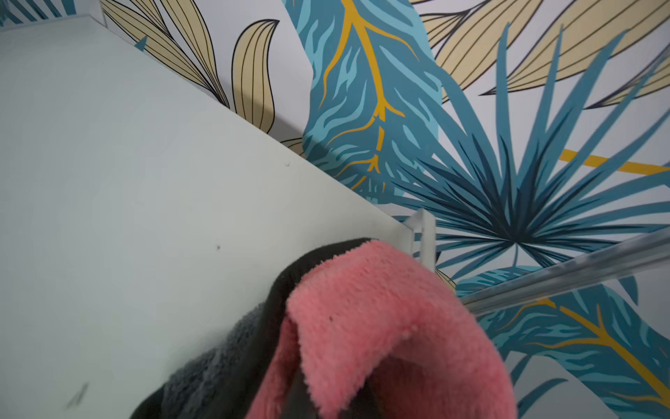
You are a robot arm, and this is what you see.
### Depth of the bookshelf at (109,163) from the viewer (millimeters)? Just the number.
130

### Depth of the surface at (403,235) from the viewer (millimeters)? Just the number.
198

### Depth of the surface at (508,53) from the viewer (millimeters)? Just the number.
273

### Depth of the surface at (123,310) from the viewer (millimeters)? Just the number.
102

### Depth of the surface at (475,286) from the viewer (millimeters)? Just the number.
563

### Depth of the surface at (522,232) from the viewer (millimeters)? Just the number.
427

